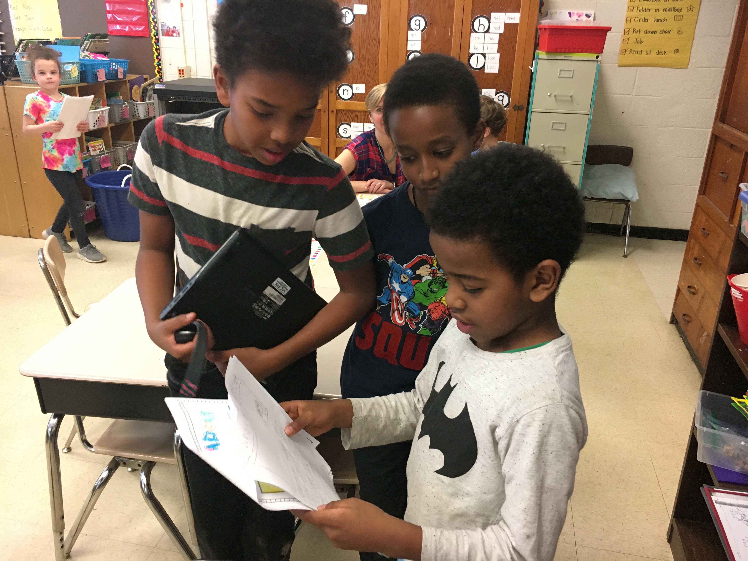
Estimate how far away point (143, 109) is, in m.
4.648
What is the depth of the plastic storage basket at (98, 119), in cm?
403.9
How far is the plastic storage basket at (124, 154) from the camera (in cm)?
455.5
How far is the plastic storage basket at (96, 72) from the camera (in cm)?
405.1
